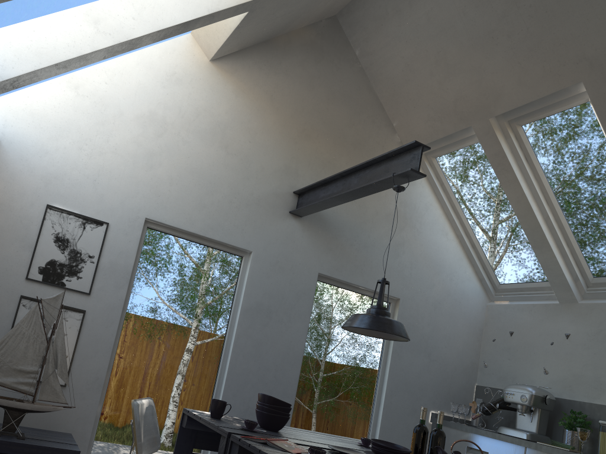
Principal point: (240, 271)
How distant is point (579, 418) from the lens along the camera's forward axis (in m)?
4.29

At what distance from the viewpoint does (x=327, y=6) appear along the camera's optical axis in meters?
4.66

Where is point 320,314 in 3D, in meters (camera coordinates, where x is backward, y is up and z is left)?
(-4.87, -0.41, -0.76)

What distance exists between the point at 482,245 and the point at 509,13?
7.82 ft

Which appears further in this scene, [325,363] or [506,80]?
[325,363]

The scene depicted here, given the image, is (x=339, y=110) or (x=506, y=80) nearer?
(x=506, y=80)

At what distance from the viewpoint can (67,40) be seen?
3.05 meters

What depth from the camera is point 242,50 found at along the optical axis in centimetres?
466

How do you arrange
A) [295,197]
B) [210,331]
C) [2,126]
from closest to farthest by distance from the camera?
[2,126] < [210,331] < [295,197]

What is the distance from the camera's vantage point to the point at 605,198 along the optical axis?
13.8ft

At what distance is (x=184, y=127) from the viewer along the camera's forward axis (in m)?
4.37

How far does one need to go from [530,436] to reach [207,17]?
4.23 meters

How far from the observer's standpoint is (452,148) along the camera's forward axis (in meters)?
5.07

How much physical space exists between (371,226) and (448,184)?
1034 millimetres

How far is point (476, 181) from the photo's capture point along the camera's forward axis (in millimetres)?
5112

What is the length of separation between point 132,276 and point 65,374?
3.34 ft

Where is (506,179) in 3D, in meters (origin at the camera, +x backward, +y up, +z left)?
(-4.63, 0.82, -2.40)

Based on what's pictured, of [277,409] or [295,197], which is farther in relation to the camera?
[295,197]

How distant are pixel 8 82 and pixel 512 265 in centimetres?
485

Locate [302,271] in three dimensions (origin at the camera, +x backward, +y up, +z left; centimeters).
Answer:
(-474, 0, -58)

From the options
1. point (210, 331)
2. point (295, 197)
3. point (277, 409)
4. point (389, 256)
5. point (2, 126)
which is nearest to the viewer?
point (277, 409)

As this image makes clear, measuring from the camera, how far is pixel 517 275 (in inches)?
210

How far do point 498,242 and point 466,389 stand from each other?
5.14 ft
